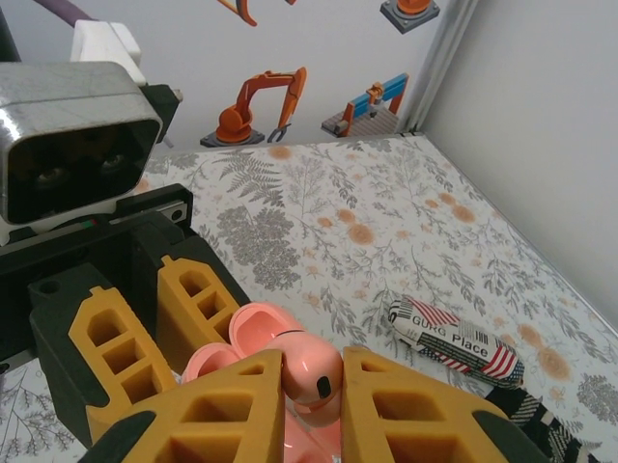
Comparing the flag-printed packet near (454, 340) with the spot at (156, 22), the nearer to the camera is the flag-printed packet near (454, 340).
The camera's distance to the spot at (513, 220) comes out to 70.8 centimetres.
Looking through the camera, the spot at (399, 30) is about 69.3 centimetres away.
